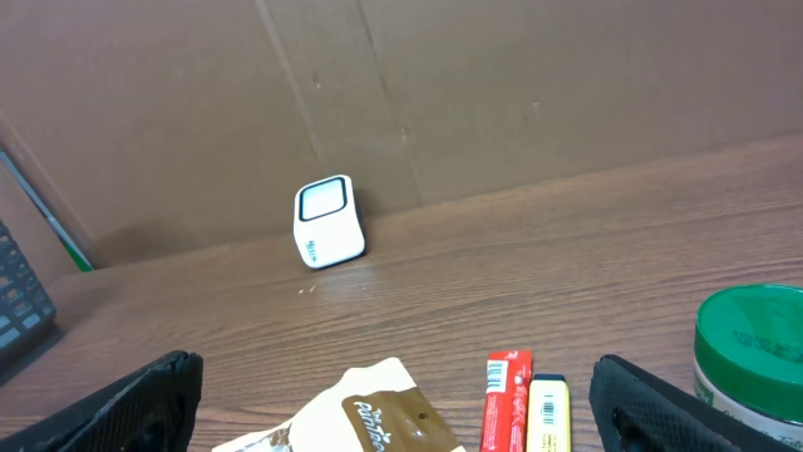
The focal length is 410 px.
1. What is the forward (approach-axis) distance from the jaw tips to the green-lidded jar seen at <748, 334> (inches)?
about 2.9 in
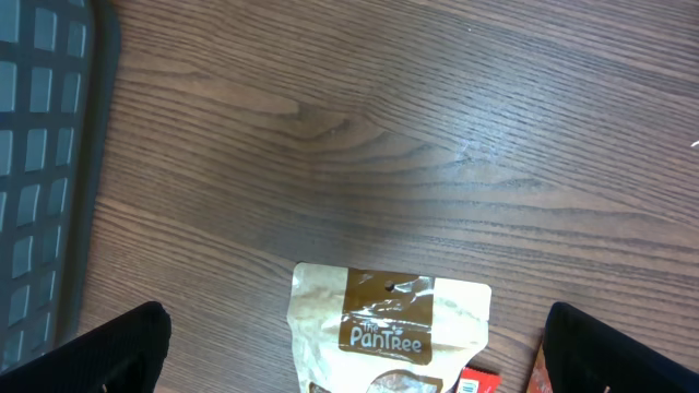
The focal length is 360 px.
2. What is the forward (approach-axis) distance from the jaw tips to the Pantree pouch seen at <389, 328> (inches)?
about 5.1 in
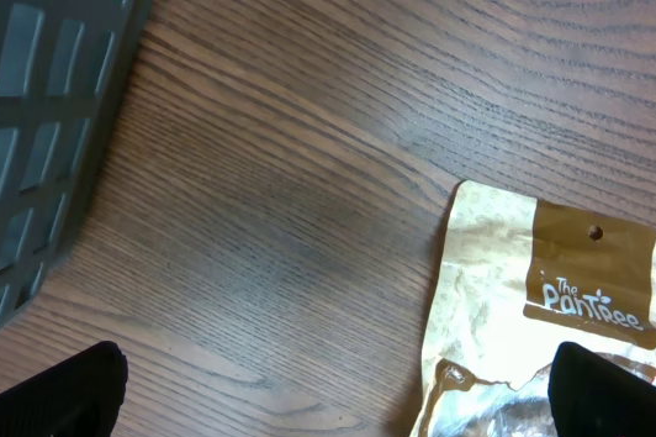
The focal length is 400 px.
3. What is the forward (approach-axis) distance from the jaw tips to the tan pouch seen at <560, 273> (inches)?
about 4.1 in
